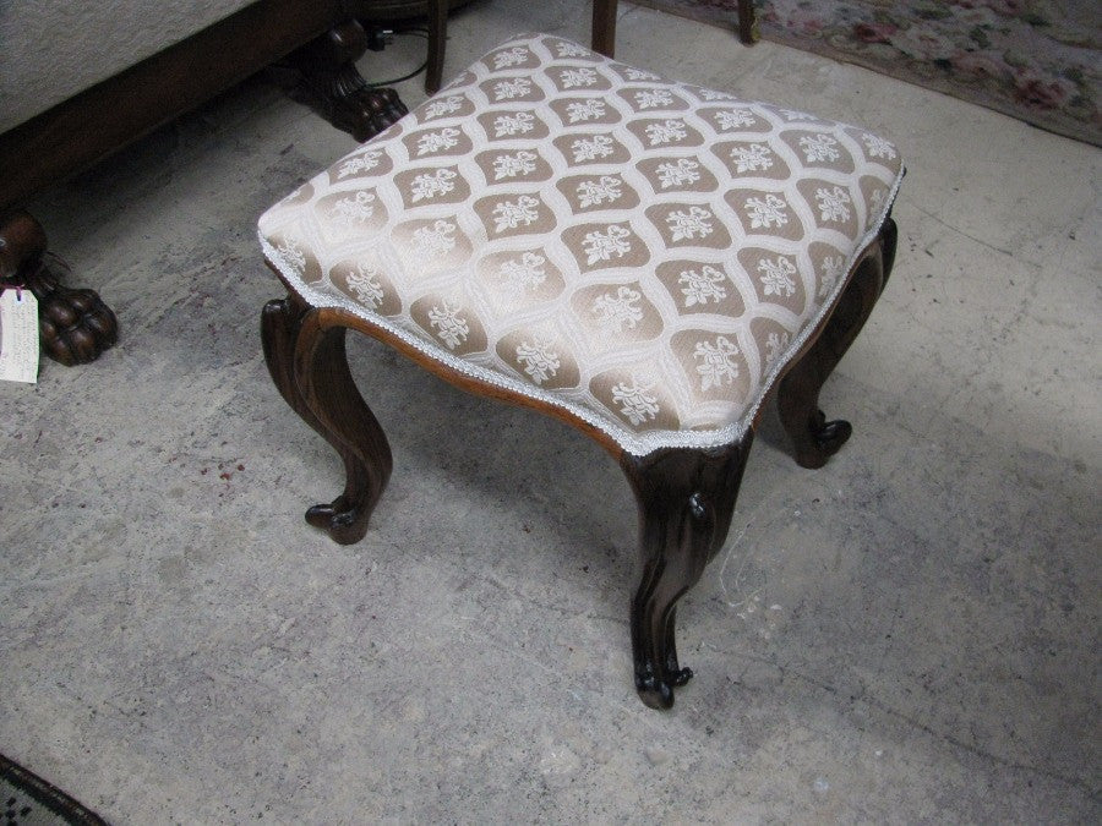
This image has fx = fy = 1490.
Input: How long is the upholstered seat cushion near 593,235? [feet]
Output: 1.9 feet
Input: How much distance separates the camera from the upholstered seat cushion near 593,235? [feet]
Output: 4.6 feet
